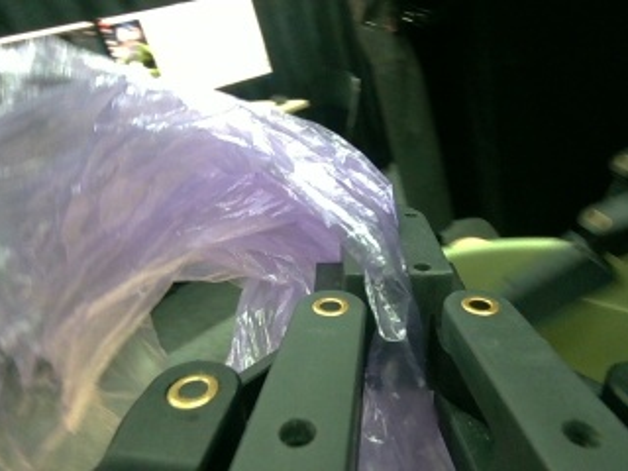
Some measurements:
range the spot at pixel (413, 393) to the purple plastic bag at (128, 224) (metres) = 0.10
range the spot at pixel (207, 71) to the spot at pixel (350, 99) (metres) = 0.62
range the spot at pixel (248, 28) to the spot at pixel (430, 210) (metres) = 1.12
range the spot at pixel (360, 340) to the spot at pixel (460, 48) (metres) = 1.29
viewer distance to the spot at pixel (207, 71) (metres) = 1.83
the spot at pixel (350, 99) vs the purple plastic bag at (128, 224) nearer camera = purple plastic bag at (128, 224)
